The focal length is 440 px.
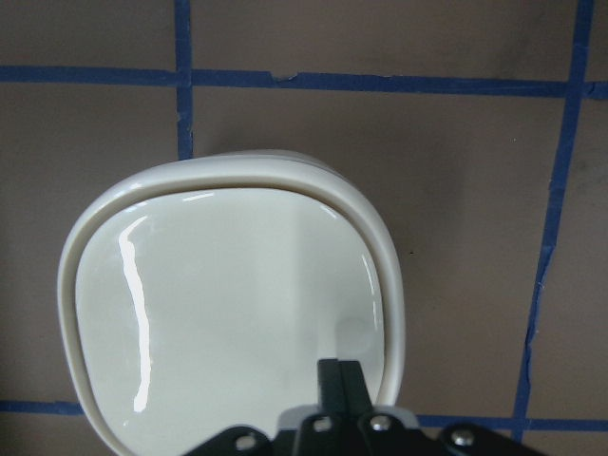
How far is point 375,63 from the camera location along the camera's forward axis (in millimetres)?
269

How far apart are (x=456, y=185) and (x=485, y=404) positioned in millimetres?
165

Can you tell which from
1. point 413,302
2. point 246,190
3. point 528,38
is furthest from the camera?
point 413,302

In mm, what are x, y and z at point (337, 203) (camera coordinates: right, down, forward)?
(11, -8, 152)

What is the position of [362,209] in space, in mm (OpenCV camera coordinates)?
(20, -6, 153)

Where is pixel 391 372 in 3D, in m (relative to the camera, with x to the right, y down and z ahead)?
(0.033, 0.055, 0.169)

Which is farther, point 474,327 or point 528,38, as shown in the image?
point 474,327

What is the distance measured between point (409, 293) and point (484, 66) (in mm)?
152

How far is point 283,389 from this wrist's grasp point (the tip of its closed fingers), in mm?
24

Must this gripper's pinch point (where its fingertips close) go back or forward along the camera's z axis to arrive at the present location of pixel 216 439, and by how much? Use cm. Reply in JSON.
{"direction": "back", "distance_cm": 5.3}

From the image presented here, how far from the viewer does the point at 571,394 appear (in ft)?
1.054

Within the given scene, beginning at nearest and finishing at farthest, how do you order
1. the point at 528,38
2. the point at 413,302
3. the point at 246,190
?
the point at 246,190 < the point at 528,38 < the point at 413,302

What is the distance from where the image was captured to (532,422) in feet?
1.072

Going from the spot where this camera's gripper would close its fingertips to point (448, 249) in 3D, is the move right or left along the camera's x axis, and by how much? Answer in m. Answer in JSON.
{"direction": "right", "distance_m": 0.084}

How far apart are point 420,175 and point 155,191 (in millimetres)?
185

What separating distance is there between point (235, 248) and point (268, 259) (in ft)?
0.040

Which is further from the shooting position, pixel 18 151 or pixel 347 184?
pixel 18 151

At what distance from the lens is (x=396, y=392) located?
0.568ft

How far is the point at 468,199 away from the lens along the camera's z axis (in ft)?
0.947

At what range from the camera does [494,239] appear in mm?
295

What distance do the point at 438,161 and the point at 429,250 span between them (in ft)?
0.195

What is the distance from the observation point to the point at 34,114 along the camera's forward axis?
278 mm

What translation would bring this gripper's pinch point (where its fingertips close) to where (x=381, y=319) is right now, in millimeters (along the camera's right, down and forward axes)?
(16, -24, 2)

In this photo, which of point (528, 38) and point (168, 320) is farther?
point (528, 38)

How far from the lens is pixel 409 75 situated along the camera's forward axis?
271 mm

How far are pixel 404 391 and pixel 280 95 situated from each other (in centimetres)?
22.5

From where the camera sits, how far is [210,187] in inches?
5.97
